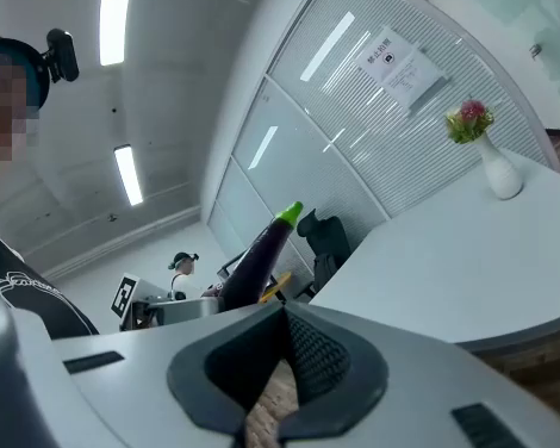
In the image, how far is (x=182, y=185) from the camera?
3781mm

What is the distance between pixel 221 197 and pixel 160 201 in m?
1.877

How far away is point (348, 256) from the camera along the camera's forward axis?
4.458 ft

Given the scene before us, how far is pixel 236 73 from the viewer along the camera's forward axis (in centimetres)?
167.2

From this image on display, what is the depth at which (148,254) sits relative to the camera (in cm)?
355.5

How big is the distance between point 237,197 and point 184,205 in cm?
256.8

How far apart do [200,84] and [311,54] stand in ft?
7.106

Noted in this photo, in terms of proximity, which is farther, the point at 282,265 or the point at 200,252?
the point at 200,252

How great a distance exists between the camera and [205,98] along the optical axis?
2337 mm

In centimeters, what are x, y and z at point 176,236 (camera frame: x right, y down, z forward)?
(-243.1, 30.7, 396.5)

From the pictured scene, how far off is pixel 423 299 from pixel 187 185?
4510 mm

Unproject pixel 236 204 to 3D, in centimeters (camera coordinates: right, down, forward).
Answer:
(-69.0, -30.9, 281.0)

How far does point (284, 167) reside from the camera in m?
1.783

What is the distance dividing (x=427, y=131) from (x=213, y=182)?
10.013ft

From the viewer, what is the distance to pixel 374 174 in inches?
45.94

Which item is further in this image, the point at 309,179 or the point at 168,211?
the point at 168,211

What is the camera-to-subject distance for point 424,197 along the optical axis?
3.175 feet

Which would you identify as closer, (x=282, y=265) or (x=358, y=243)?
(x=358, y=243)

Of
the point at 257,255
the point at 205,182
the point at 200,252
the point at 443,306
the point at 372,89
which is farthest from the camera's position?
the point at 200,252

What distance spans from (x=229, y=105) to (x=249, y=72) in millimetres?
547

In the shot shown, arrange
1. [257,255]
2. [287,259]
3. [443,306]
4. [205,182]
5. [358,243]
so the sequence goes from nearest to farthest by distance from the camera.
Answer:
[257,255]
[443,306]
[358,243]
[287,259]
[205,182]

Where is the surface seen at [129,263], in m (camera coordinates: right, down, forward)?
(-3.318, 0.900, 3.315)

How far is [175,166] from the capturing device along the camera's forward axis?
3.623m
